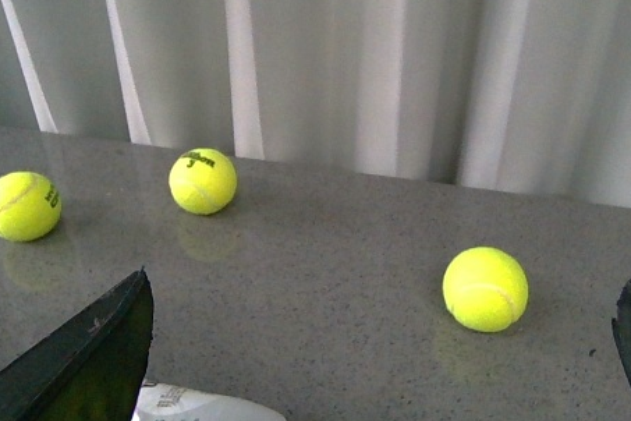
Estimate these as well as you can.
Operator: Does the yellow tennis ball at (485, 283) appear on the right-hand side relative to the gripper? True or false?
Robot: True.
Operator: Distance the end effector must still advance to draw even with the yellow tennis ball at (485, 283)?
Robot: It's 0.250 meters.
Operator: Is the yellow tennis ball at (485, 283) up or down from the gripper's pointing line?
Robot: You'd move down.
